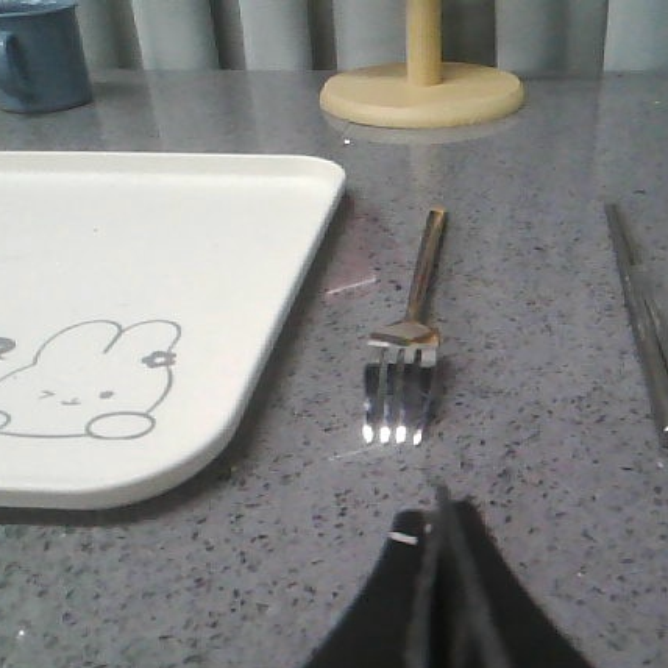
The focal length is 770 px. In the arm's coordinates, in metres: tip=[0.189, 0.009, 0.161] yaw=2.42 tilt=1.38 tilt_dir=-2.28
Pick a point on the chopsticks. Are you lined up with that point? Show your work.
Chopsticks: pixel (653, 334)
Where the gripper would land, going straight down: below the picture
Gap right in the picture ≈ 0.074 m
Gap up in the picture ≈ 0.155 m
Picture right, in the arm's axes = (cos(yaw), sin(yaw)) = (cos(2.42), sin(2.42)) = (-0.751, 0.661)
Picture up, in the arm's axes = (-sin(yaw), cos(yaw)) = (-0.661, -0.751)
Move = gap right · picture right + gap up · picture up = 0.074 · (-0.751, 0.661) + 0.155 · (-0.661, -0.751) = (-0.158, -0.067) m
Target = tip + move = (0.189, 0.009) + (-0.158, -0.067) = (0.031, -0.058) m
Distance to move = √((-0.158)² + (-0.067)²) = 0.172 m
Lined up (within 0.02 m)? 0.172 ≥ 0.02, so no
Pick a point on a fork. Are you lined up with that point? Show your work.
Fork: pixel (408, 334)
Where the gripper would land, going straight down: below the picture
Gap right in the picture ≈ -0.012 m
Gap up in the picture ≈ 0.128 m
Picture right, in the arm's axes = (cos(yaw), sin(yaw)) = (cos(2.42), sin(2.42)) = (-0.751, 0.661)
Picture up, in the arm's axes = (-sin(yaw), cos(yaw)) = (-0.661, -0.751)
Move = gap right · picture right + gap up · picture up = -0.012 · (-0.751, 0.661) + 0.128 · (-0.661, -0.751) = (-0.076, -0.104) m
Target = tip + move = (0.189, 0.009) + (-0.076, -0.104) = (0.113, -0.095) m
Distance to move = √((-0.076)² + (-0.104)²) = 0.129 m
Lined up (within 0.02 m)? 0.129 ≥ 0.02, so no
